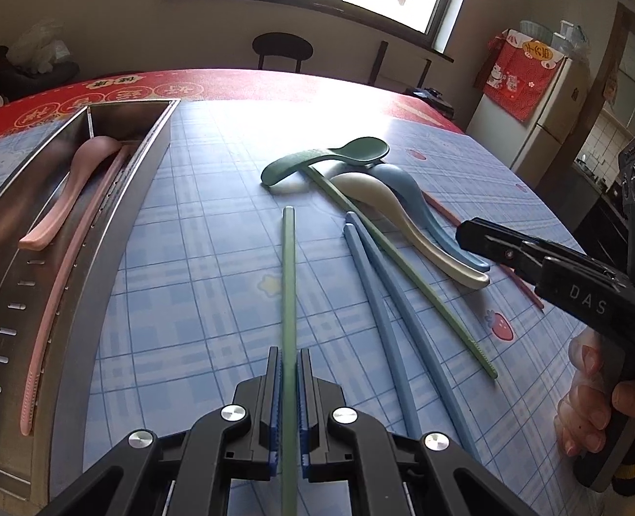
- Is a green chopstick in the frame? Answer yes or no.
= Yes.
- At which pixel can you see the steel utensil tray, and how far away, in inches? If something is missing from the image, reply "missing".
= (133, 199), 5.7 inches
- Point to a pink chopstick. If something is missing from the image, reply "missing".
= (55, 291)
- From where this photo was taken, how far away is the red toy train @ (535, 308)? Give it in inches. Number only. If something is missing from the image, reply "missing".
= missing
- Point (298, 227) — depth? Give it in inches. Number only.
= 7.6
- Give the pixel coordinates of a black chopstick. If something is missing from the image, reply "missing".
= missing
